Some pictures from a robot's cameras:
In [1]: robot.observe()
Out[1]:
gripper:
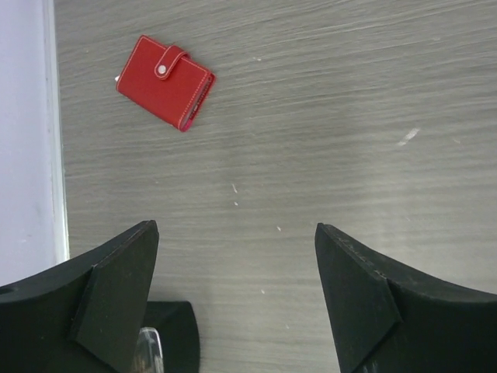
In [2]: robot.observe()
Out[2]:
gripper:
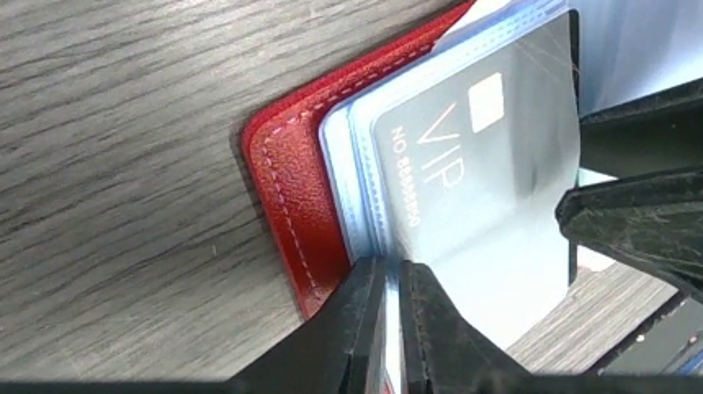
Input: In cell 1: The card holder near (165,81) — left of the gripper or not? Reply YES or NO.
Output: YES.
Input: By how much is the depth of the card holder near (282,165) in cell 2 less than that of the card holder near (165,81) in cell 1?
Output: 26.1 centimetres.
